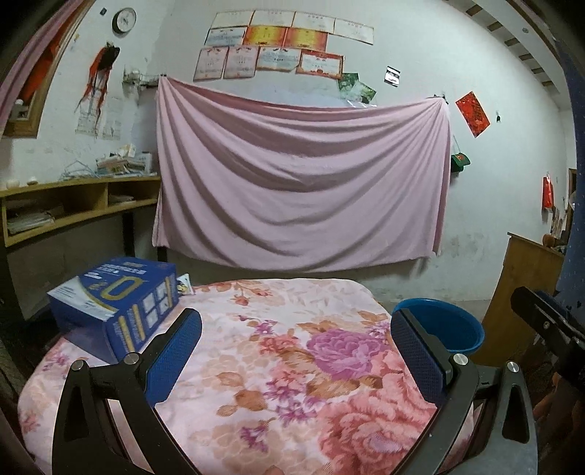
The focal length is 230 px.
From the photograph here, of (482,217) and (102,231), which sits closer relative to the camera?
(102,231)

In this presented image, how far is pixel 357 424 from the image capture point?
0.520 ft

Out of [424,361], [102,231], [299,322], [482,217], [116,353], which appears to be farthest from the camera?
[482,217]

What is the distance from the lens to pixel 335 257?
1262mm

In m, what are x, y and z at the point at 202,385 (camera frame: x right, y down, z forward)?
(-0.098, 0.149, 0.192)

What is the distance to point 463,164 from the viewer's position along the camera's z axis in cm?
110.4

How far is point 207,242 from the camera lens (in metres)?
1.168

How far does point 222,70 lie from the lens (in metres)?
1.012

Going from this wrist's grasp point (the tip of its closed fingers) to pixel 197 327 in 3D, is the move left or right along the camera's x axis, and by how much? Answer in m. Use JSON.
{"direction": "left", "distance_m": 0.050}

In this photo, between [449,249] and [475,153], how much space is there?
788mm

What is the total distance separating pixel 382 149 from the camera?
1.148m

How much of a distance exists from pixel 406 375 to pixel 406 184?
122.2 cm

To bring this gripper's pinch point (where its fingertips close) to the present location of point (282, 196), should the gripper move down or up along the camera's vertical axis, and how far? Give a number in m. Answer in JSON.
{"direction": "up", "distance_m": 0.309}

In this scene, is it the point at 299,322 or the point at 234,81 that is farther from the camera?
the point at 234,81

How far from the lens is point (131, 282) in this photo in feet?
0.804

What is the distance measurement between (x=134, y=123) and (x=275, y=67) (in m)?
0.983

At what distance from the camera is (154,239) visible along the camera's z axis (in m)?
1.115

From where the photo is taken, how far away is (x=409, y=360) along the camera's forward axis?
0.080 meters

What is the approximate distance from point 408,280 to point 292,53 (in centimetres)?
170.1

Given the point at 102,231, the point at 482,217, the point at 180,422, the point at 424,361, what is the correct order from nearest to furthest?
the point at 424,361 → the point at 180,422 → the point at 102,231 → the point at 482,217

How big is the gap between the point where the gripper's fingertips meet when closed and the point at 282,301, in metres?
0.322

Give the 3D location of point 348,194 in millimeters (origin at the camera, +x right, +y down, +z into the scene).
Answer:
(310, -295, 1214)

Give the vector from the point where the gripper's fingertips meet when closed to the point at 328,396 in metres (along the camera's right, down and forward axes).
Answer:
(0.037, 0.125, 0.068)

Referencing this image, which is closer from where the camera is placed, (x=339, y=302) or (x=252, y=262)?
(x=339, y=302)

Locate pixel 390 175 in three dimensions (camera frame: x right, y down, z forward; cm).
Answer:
(57.3, -42.0, 119.5)

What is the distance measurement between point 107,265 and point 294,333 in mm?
329

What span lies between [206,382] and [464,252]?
185.7cm
